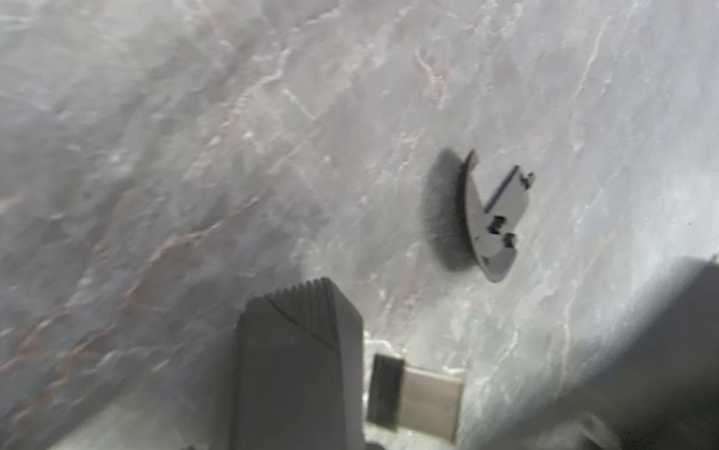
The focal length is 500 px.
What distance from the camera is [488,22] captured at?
7.61 inches

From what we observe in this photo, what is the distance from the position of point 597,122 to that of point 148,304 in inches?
9.58

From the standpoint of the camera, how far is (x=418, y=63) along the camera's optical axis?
0.167m

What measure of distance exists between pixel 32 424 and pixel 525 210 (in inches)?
7.74

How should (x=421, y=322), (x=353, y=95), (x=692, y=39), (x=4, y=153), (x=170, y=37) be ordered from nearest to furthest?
(x=4, y=153)
(x=170, y=37)
(x=353, y=95)
(x=421, y=322)
(x=692, y=39)

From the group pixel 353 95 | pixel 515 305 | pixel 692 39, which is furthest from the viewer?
pixel 692 39

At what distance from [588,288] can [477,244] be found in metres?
0.121

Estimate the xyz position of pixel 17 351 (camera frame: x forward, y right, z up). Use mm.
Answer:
(89, -66, -23)

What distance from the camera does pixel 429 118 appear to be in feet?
0.575

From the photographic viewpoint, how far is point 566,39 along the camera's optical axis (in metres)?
0.241

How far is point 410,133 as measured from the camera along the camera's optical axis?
0.169 metres

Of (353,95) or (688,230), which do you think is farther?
(688,230)

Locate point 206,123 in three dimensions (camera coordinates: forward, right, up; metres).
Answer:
(0.113, -0.036, 0.022)

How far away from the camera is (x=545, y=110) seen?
0.235m

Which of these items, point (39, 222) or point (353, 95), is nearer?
point (39, 222)

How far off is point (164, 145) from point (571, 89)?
0.204 m

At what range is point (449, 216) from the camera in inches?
7.53

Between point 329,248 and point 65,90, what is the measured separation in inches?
3.25

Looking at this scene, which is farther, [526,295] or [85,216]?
[526,295]

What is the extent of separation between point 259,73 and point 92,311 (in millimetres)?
65

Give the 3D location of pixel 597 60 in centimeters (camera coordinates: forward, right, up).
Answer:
(26.7, 11.2, 7.6)

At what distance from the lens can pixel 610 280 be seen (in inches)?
12.46

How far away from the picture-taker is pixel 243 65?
11.8cm
